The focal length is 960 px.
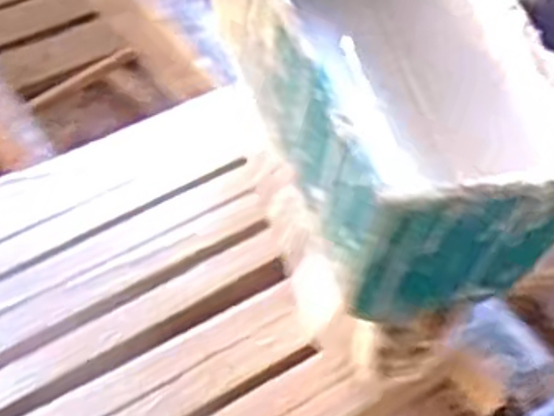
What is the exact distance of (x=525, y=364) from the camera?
49.5 cm

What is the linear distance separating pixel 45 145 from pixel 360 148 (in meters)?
0.350

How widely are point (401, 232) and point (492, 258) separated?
0.054 m

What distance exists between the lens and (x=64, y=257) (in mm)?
474

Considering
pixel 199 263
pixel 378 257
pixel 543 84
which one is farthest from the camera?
pixel 199 263

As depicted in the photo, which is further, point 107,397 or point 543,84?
point 107,397

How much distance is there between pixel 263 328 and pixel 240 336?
1.2 cm

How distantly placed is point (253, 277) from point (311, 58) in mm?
149

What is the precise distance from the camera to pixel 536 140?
1.242 ft

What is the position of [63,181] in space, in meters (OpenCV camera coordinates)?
(-0.112, -0.014, 0.499)

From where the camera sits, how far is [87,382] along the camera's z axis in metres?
0.433

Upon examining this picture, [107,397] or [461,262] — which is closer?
[461,262]

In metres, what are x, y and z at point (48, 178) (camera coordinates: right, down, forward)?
(-0.119, -0.015, 0.498)

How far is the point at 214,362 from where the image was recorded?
1.453 ft

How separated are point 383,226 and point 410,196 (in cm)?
1.8

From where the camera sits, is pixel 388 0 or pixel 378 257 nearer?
pixel 378 257

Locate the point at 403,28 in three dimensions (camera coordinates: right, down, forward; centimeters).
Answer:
(6.0, -8.5, 45.9)

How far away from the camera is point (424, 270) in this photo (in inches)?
14.22

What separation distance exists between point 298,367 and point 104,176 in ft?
0.493

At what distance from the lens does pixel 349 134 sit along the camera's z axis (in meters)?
0.329

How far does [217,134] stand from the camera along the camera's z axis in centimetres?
52.7

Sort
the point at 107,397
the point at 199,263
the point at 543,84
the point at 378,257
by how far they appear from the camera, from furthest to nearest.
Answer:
the point at 199,263, the point at 107,397, the point at 543,84, the point at 378,257

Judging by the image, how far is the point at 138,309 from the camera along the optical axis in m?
0.458
